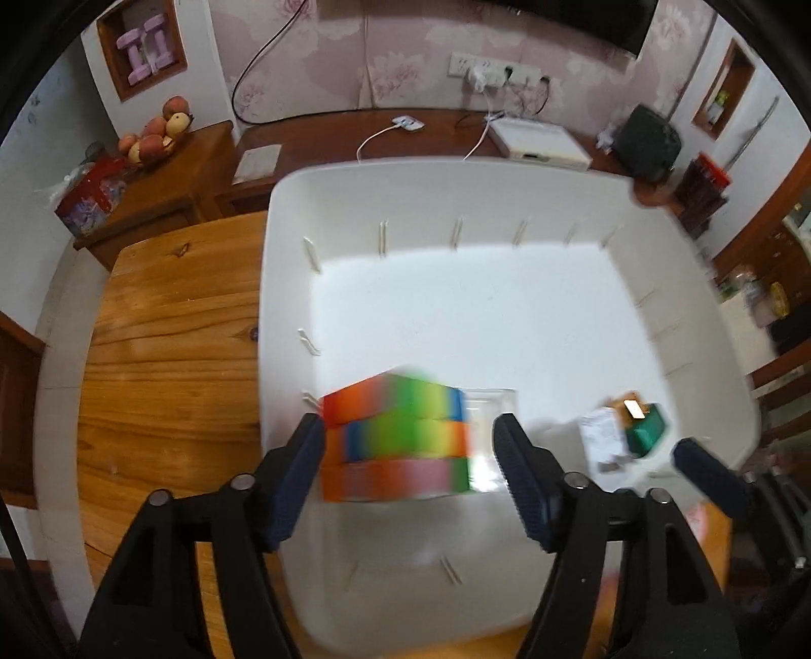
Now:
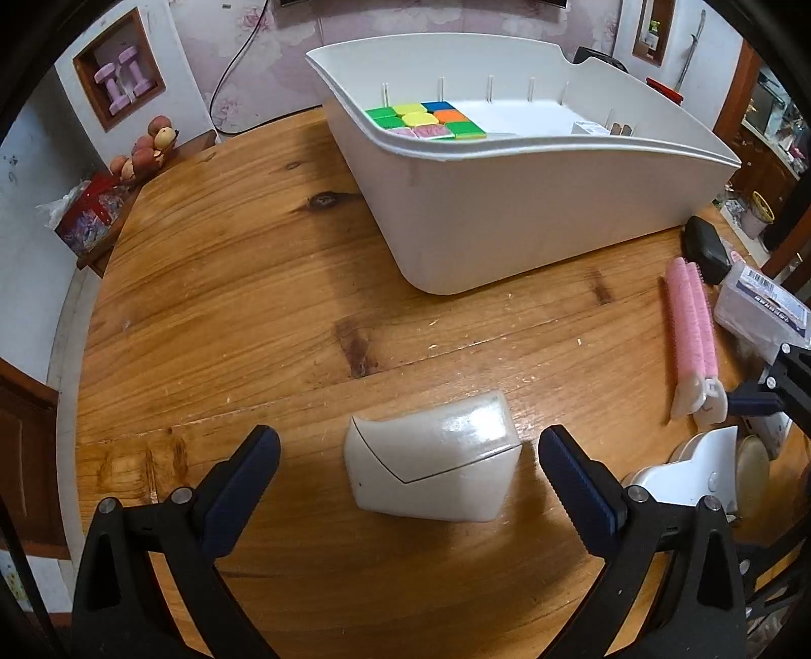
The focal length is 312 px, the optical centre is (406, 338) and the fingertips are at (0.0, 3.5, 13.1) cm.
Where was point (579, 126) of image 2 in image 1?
[587, 439]
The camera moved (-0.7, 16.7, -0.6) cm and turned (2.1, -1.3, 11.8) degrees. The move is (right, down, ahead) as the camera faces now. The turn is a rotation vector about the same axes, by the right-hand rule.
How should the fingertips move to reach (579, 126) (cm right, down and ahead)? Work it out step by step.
Same point in image 1: (587, 439)
Lens distortion: too large to triangulate
Estimated depth ≈ 14.1 cm
Right of the camera ≈ 11.0 cm
Down from the camera ≈ -13.5 cm
From the fingertips = (right, down, depth) - fingertips = (11.0, -13.5, 14.1) - (0.0, 3.5, 13.1) = (11.0, -17.0, 1.0) cm
Would the fingertips close on that exact spot? no
